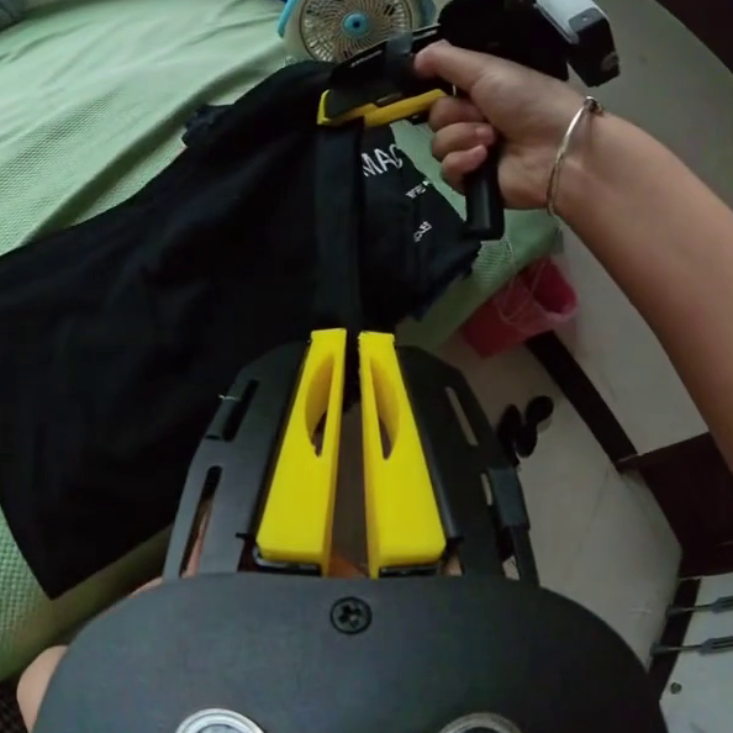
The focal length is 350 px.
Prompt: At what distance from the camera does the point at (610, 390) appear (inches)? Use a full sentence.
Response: The z-distance from the camera to the point at (610, 390) is 49.9 inches.

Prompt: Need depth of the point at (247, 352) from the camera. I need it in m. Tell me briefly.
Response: The point at (247, 352) is at a depth of 0.349 meters.

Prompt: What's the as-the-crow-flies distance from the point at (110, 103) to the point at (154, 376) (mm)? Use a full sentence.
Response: The actual distance between the point at (110, 103) and the point at (154, 376) is close to 554 millimeters.

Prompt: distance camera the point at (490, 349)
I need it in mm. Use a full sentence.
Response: The z-distance from the camera to the point at (490, 349) is 1222 millimeters.

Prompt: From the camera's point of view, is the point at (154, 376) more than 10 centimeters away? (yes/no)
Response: yes

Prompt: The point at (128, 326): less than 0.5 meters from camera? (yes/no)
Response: yes

